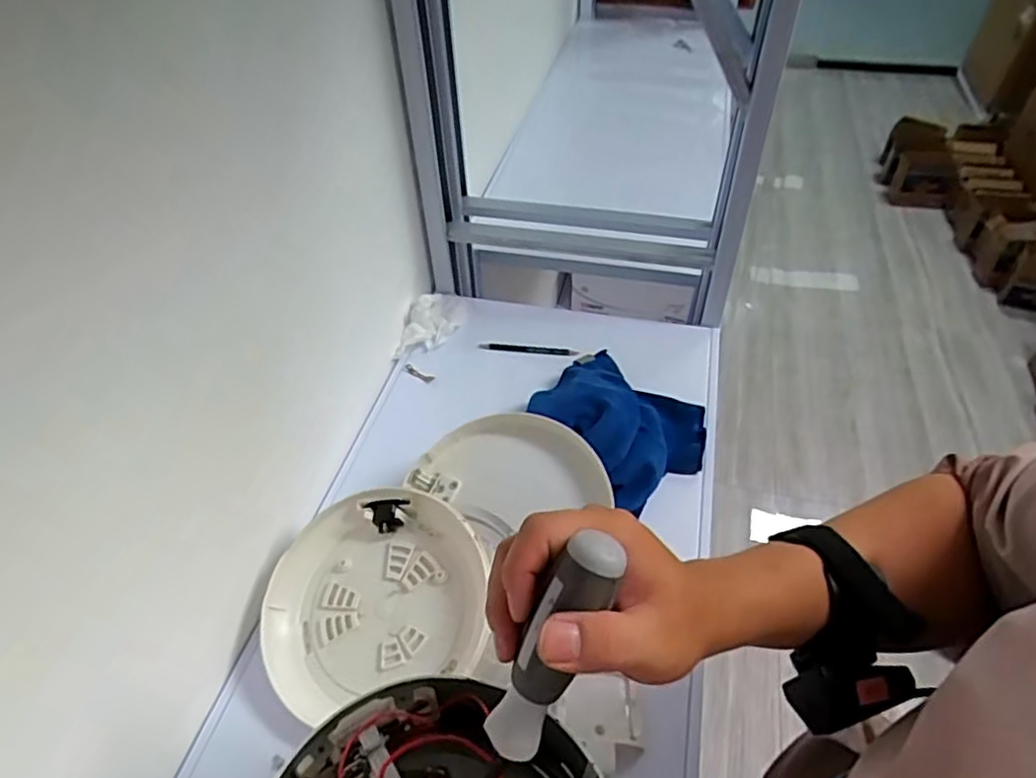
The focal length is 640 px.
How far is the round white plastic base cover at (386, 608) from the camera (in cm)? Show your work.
Opposite edges: (349, 496), (349, 704)
Real size ≈ 18.7 cm
Size in the image = 704 − 496 = 208 px
Depth = focal length × real size / size in the image = 640 × 18.7 / 208 = 57.5 cm
